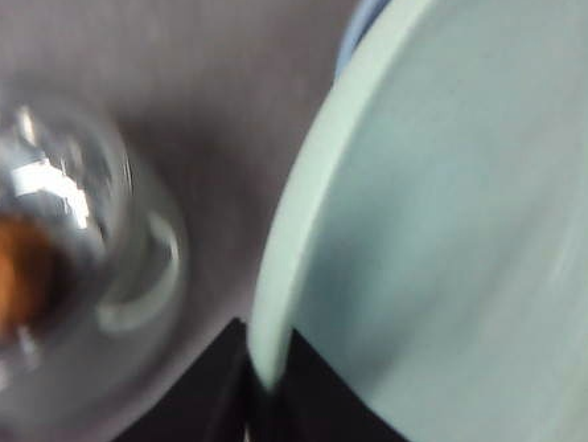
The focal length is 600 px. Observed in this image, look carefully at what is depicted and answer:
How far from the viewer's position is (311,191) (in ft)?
0.296

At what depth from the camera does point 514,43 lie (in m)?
0.143

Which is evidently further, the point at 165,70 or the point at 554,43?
the point at 165,70

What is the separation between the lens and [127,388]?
0.422 metres

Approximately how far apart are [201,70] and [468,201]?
0.478 m

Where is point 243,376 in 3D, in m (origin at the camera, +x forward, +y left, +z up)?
(0.103, 0.009, -0.026)

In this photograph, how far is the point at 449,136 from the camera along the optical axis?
14.5cm

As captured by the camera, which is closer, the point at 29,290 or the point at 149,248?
the point at 149,248

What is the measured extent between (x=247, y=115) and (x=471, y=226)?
0.414m

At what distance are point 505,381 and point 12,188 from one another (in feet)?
1.361

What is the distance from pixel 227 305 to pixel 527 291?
0.309 meters

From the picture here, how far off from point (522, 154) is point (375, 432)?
0.363ft

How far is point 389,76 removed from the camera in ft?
0.299

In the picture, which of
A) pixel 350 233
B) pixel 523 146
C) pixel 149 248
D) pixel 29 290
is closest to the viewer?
pixel 350 233

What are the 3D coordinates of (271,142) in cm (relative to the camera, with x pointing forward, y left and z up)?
(54.1, 2.0, 7.2)

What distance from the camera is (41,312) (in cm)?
42.4

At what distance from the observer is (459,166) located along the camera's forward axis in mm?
152

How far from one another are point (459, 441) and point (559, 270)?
0.209 ft

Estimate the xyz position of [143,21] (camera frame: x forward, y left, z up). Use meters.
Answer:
(0.643, 0.166, 0.219)

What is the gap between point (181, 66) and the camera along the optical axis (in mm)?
602

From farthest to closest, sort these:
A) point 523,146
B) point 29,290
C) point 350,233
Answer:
point 29,290
point 523,146
point 350,233

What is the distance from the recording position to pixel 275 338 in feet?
0.321

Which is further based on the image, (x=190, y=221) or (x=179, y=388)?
(x=190, y=221)
